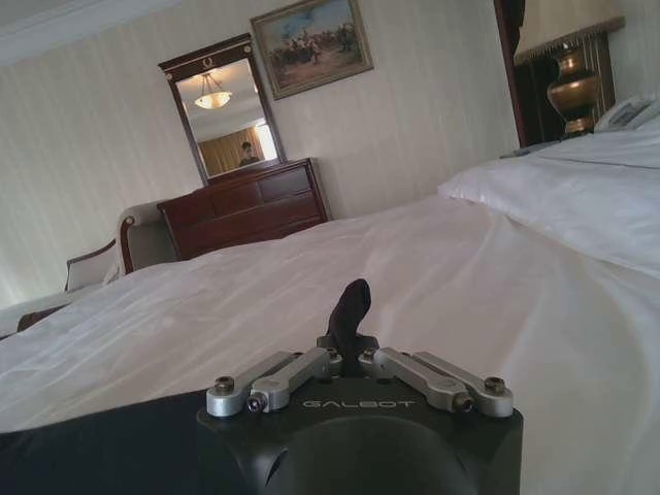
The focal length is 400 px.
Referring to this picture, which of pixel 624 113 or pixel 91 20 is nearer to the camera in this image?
pixel 624 113

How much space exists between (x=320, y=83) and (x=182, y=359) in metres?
2.96

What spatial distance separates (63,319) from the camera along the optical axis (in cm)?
98.2

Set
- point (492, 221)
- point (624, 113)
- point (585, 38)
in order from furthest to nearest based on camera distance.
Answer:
point (585, 38) > point (624, 113) > point (492, 221)

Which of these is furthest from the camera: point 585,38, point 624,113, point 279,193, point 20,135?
point 20,135

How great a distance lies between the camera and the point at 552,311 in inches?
14.68

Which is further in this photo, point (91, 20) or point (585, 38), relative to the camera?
point (91, 20)

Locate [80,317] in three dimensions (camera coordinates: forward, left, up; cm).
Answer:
(97.4, 59.4, -16.2)

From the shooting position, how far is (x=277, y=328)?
0.53m

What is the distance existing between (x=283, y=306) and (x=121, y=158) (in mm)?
3284

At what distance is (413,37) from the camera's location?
9.868ft

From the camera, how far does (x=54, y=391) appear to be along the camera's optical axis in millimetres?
538

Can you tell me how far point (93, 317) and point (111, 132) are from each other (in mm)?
2871

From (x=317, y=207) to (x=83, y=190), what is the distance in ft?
6.85

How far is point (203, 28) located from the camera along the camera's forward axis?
306.3cm

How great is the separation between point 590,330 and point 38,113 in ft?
13.41

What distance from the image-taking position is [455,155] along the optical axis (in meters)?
3.19

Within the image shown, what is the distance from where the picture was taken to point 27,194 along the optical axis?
11.272ft

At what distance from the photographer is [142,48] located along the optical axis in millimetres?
3119

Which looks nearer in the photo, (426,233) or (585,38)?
(426,233)

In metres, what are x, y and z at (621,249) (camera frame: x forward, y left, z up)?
(0.441, -0.326, 0.002)

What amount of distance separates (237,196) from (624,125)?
2.22m

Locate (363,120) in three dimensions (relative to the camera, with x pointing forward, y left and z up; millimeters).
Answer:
(3165, -300, 1026)
